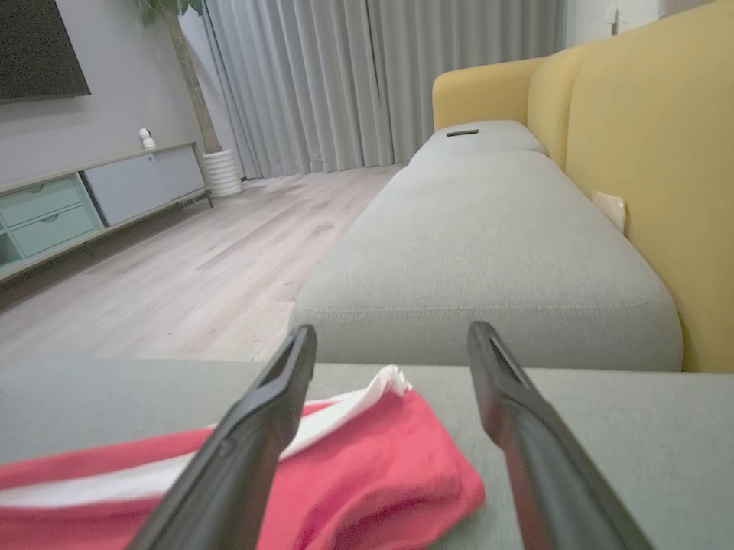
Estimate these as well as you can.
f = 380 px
Question: I need to know which is nearer the camera, point (452, 456) or point (57, 61). Return JSON.
Answer: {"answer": "point (452, 456)"}

Question: Is it point (673, 207) or point (254, 500) that's closer to the camera? Return JSON.
Answer: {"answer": "point (254, 500)"}

Question: Compared with point (258, 251), is point (248, 211) closer to the camera? Return JSON.
Answer: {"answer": false}

Question: Estimate the distance from the camera to point (690, 254). Measure in inches. Return JSON.
Answer: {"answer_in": 18.4}

Question: Measure the straight-line distance from point (248, 211) to point (258, 251). Measure in inches. Return JSON.
Answer: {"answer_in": 36.8}

Question: Distance between point (452, 456) and point (690, 254) please
Measure in inches. Return JSON.
Answer: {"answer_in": 18.7}

